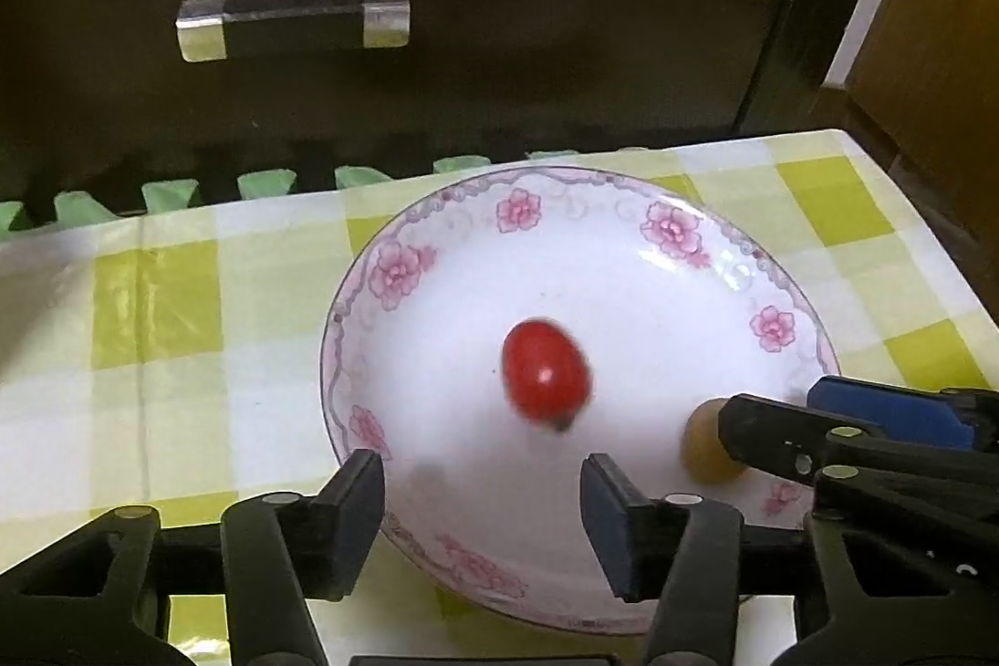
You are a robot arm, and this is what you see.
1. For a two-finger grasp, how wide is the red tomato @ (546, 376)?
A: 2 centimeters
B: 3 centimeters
B
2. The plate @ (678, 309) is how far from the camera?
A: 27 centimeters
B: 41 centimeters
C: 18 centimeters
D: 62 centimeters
A
